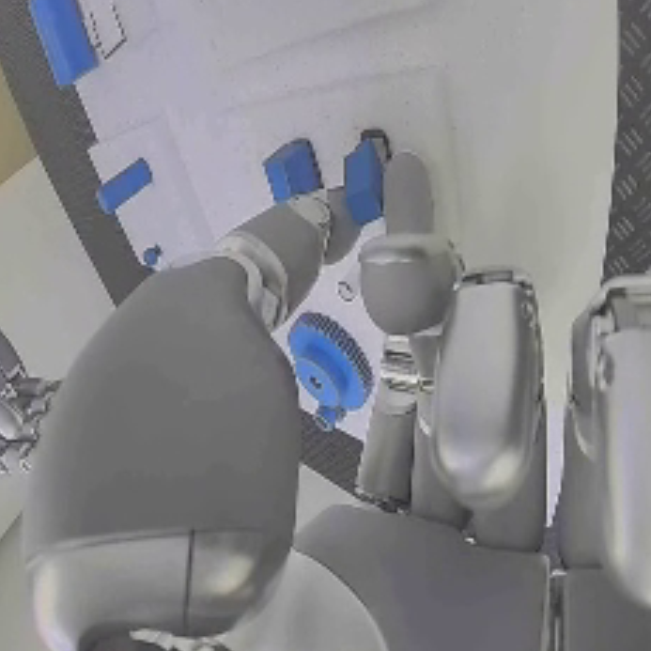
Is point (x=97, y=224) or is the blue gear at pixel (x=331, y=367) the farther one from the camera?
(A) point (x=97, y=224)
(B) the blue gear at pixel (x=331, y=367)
A
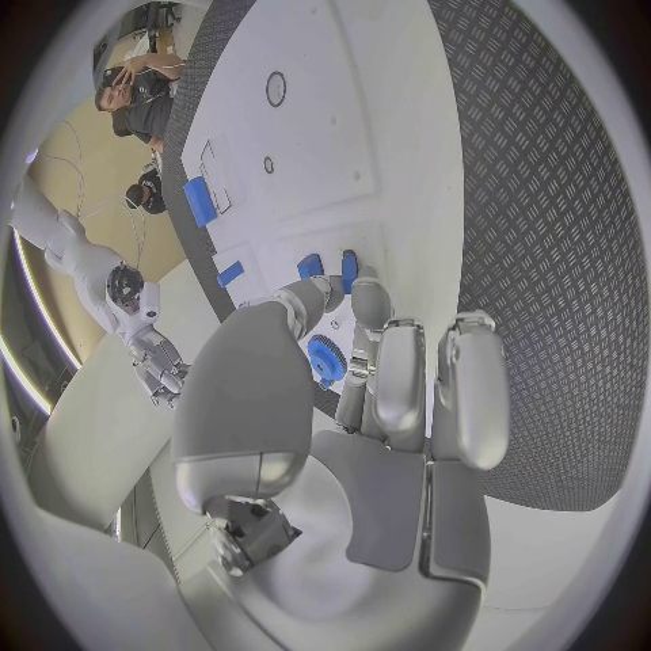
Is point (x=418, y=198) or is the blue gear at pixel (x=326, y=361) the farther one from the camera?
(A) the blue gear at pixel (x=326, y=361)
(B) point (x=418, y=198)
A
